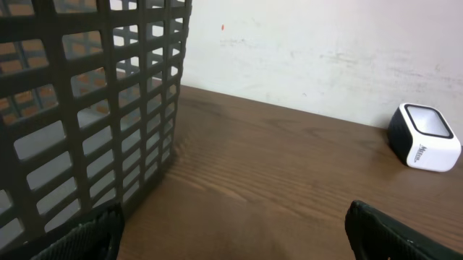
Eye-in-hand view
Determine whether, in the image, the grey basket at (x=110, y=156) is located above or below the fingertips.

The grey basket at (x=110, y=156) appears above the fingertips in the image.

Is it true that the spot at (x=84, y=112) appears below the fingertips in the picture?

No.

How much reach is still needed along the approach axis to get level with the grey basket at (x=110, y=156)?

The grey basket at (x=110, y=156): 9.6 cm.

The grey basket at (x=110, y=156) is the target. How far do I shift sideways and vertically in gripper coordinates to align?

Go 10.2 cm to the left and 3.4 cm down.

